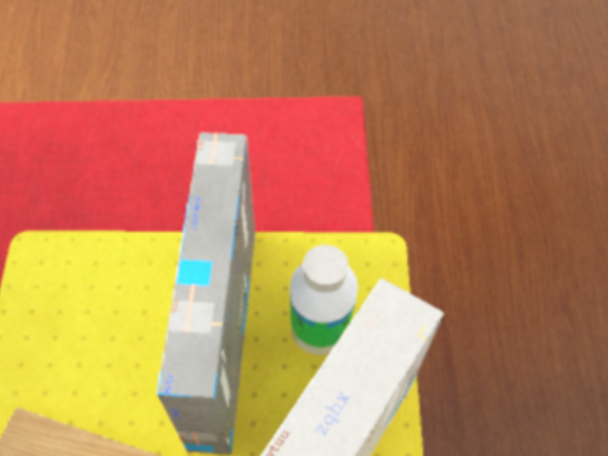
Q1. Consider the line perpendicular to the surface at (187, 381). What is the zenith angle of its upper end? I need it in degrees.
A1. 0°

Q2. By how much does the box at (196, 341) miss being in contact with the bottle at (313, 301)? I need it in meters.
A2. 0.036m

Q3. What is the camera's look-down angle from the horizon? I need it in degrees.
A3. 58°

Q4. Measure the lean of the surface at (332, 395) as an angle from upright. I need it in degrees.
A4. 90°

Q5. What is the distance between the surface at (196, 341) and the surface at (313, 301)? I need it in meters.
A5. 0.101m

